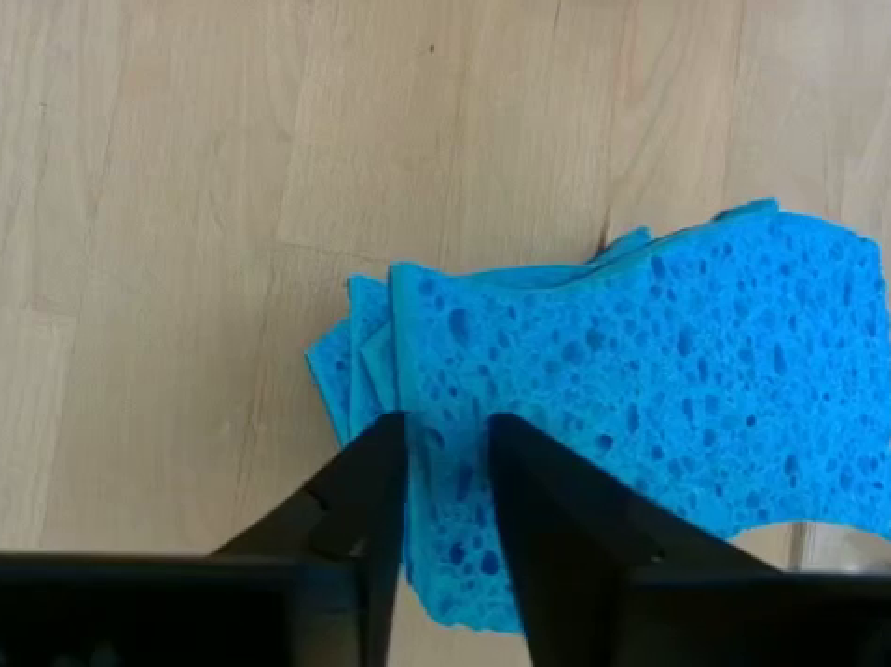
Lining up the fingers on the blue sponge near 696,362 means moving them forty-two millimetres right and eighteen millimetres up.
